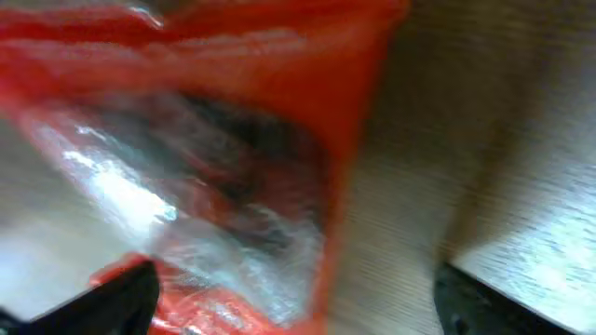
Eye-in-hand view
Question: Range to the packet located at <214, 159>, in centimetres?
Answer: About 11.4 cm

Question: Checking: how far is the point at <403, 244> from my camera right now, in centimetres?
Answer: About 10.0 cm

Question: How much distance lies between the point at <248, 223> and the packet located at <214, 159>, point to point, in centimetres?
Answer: About 3.0 cm

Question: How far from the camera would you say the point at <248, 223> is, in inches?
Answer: About 4.9 in

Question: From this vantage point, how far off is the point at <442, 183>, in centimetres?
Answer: About 8.5 cm

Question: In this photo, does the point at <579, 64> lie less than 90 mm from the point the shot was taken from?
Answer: Yes

